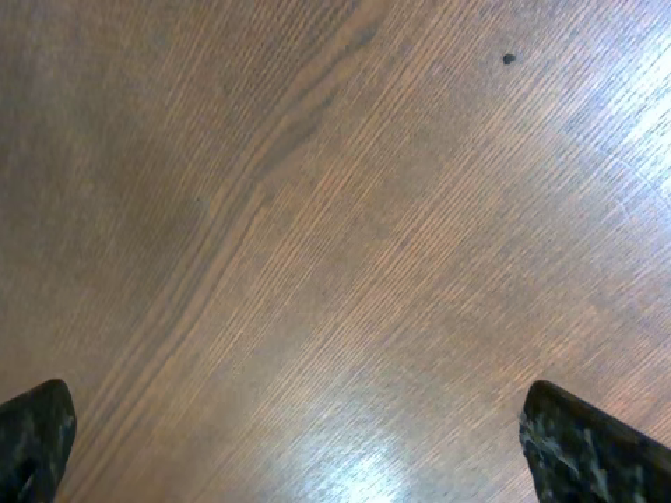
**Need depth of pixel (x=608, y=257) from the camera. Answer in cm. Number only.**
24.2

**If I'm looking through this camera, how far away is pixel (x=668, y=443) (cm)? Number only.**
28.1

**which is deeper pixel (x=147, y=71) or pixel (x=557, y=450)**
pixel (x=147, y=71)

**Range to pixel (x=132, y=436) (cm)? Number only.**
31.7

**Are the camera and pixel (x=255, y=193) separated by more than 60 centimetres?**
Nope.

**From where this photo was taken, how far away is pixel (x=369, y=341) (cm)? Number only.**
27.1

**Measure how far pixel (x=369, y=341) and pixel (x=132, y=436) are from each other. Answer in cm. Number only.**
19.2

